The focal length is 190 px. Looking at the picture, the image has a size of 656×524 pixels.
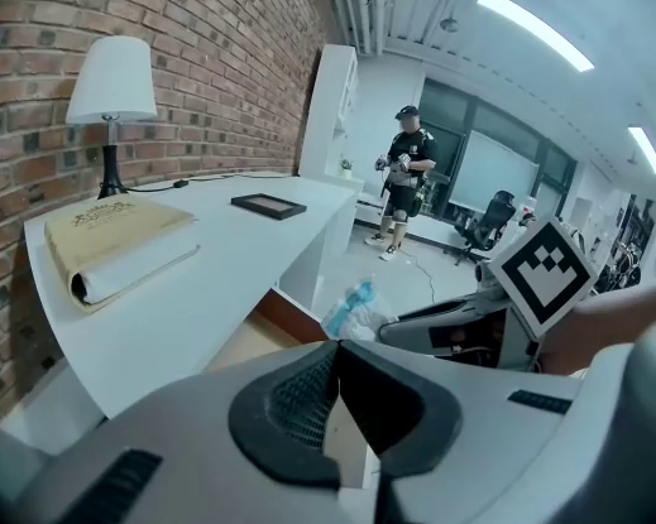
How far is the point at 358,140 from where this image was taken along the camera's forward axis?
239.2 cm

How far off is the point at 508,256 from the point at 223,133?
103.5 cm

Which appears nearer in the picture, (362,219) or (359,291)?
(359,291)

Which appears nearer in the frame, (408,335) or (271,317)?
(408,335)

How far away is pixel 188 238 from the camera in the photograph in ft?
0.670

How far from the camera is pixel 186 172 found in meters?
0.607

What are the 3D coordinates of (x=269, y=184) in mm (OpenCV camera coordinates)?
(-238, -312, 723)

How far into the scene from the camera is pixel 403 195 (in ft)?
6.334

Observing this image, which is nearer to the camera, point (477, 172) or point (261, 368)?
point (261, 368)

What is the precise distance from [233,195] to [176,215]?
13.06 inches

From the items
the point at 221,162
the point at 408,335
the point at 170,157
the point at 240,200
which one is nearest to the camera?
the point at 408,335

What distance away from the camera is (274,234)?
327 millimetres

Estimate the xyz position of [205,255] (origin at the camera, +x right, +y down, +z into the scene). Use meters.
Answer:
(-0.159, -0.007, 0.224)

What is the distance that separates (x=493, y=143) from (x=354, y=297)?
12.954 ft

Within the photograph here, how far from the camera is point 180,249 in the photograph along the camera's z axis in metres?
0.195

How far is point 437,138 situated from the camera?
95.49 inches

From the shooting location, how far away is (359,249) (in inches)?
86.93

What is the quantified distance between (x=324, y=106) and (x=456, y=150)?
2462 millimetres

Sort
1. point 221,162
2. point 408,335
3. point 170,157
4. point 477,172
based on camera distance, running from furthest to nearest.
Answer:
point 477,172 > point 221,162 > point 170,157 > point 408,335

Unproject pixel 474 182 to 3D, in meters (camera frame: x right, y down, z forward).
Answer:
(2.476, -1.322, 2.577)

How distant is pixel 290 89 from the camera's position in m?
1.043

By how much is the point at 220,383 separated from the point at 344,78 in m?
1.907

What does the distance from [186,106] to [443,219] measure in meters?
3.478
